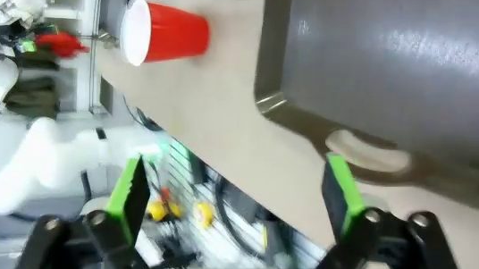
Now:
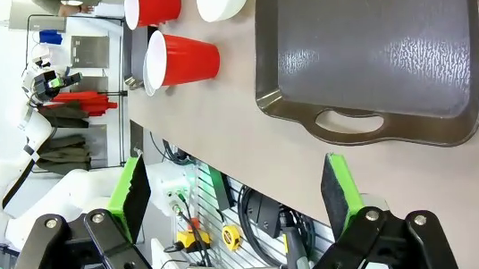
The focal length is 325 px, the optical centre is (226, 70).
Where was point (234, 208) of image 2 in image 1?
[207, 185]
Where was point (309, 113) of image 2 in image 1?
[319, 129]
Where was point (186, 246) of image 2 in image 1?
[157, 219]
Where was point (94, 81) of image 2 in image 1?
[67, 23]
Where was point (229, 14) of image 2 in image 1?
out of view
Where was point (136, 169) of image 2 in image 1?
on the gripper
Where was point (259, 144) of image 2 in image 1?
[250, 143]
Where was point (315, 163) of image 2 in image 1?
[315, 181]
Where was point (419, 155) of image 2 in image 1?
[439, 202]
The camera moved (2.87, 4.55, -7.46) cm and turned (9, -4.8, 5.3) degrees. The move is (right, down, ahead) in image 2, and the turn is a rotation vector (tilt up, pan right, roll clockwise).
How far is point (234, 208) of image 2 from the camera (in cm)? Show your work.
Match in image 1: (207, 185)
Lens distortion: too large to triangulate
Depth ≈ 79.2 cm
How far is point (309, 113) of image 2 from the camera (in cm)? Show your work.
Match in image 1: (319, 129)
Lens distortion: small
With the camera's turn undone = (319, 129) rotated by (-9, 4.8, -5.3) degrees = (362, 175)
Parallax in y = 175 − 113 = 62 px
Pixels from centre = 175 − 70 = 105 px
Depth = (focal length × move down − pixels from centre × move ahead) / parallax = (325 × 4.55 − 105 × (-7.46)) / 62 = (1478.75 − (-783.3)) / 62 = 2262.05 / 62 = 36.5 cm
